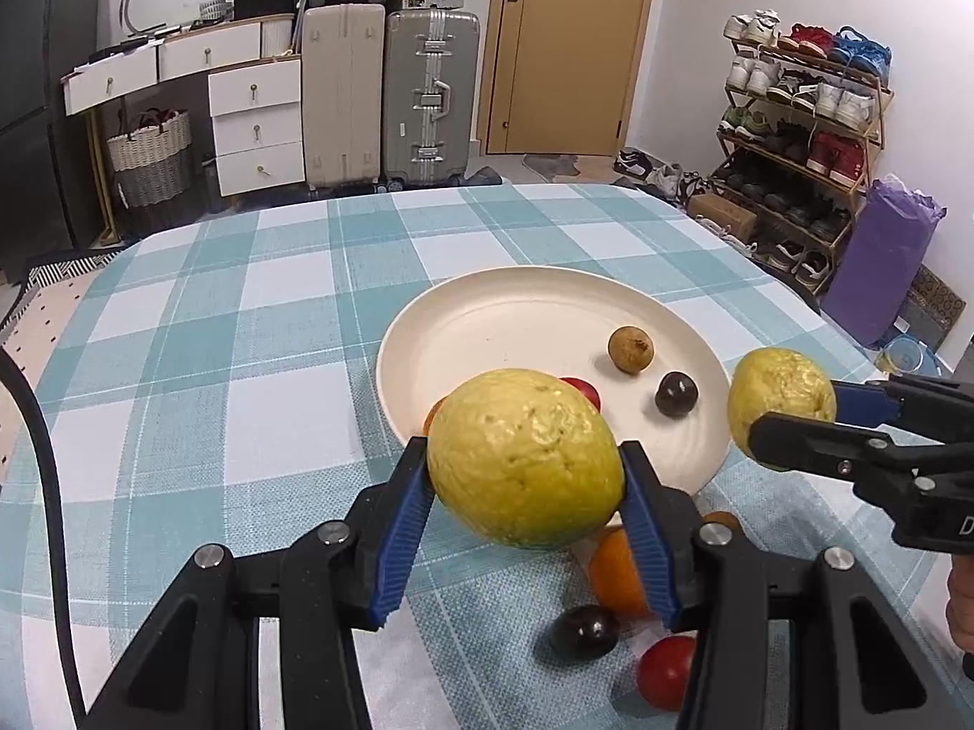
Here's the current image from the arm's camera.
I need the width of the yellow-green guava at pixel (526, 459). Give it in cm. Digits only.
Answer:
4.6
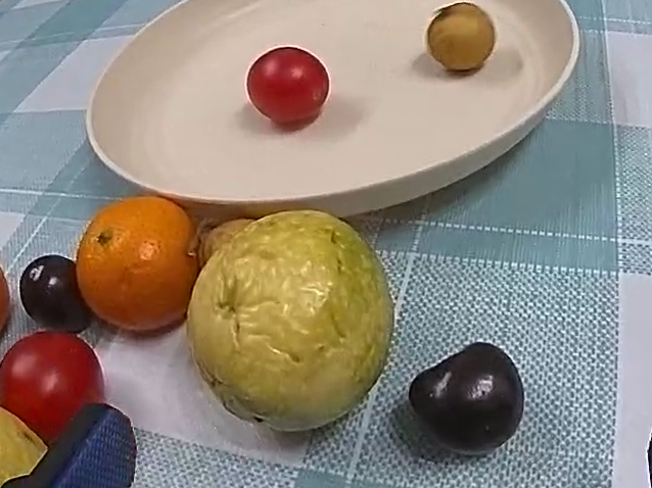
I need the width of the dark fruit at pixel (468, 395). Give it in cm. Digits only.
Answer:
2.6
